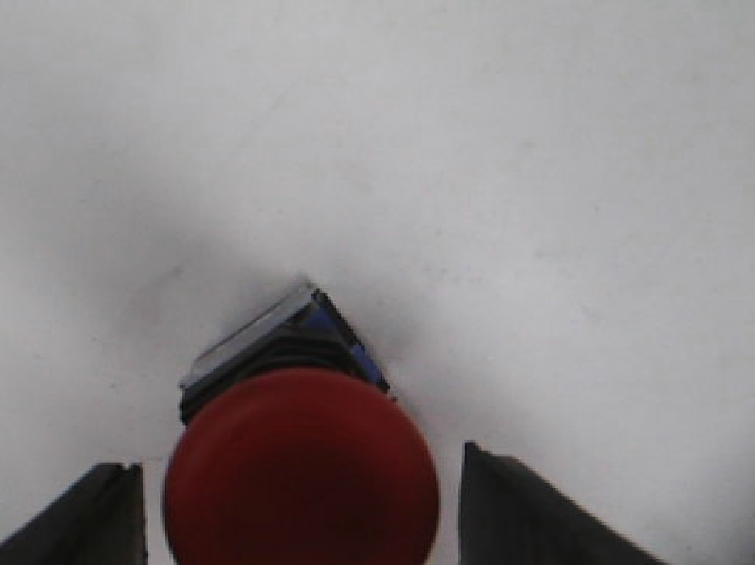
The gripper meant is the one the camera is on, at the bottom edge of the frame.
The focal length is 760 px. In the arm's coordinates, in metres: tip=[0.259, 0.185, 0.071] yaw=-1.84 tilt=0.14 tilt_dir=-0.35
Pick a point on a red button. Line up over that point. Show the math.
Red button: pixel (301, 514)
Going straight down, the gripper lands at: (297, 554)
Offset right in the picture ≈ 0.000 m
Offset up in the picture ≈ 0.012 m
Picture right, in the arm's axes = (cos(yaw), sin(yaw)) = (cos(-1.84), sin(-1.84)) = (-0.266, -0.964)
Picture up, in the arm's axes = (-sin(yaw), cos(yaw)) = (0.964, -0.266)
Move = offset right × picture right + offset up × picture up = 0.000 × (-0.266, -0.964) + 0.012 × (0.964, -0.266) = (0.012, -0.003) m
Target = tip + move = (0.259, 0.185) + (0.012, -0.003) = (0.271, 0.182) m
Length of the move = √(0.012² + (-0.003)²) = 0.012 m
Already lined up (within 0.02 m)? 0.012 < 0.02, so yes
